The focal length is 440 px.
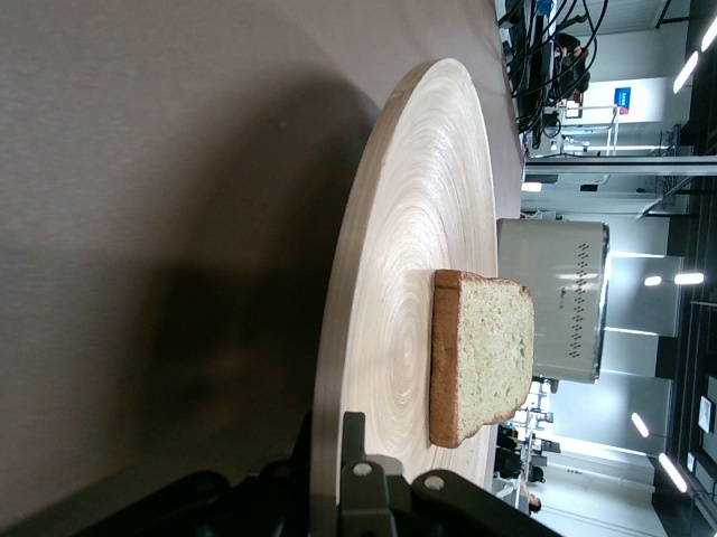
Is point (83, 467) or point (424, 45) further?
point (424, 45)

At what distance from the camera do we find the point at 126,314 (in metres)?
0.112

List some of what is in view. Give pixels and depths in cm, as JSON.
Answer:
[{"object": "plate", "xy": [415, 224], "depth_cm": 23.3}, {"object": "bread", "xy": [482, 358], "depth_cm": 29.9}]

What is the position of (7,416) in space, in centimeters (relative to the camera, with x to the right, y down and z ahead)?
(-7.4, 3.0, 8.9)

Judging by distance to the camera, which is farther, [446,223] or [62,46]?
[446,223]

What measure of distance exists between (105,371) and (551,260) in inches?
25.43

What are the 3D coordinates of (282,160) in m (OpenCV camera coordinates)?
(-0.031, -0.045, 0.171)

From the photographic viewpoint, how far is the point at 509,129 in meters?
0.886

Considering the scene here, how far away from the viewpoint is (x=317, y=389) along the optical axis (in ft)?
0.363

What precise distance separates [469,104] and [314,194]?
0.115 metres

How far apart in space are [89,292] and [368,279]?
0.107 m

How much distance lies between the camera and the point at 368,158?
13.6 cm

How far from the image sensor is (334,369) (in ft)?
0.364

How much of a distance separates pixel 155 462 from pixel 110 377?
0.032 metres

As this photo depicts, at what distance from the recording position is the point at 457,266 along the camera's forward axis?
306 millimetres

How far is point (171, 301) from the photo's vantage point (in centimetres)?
12.5

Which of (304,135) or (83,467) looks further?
(304,135)

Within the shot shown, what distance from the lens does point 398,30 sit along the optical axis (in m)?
0.274
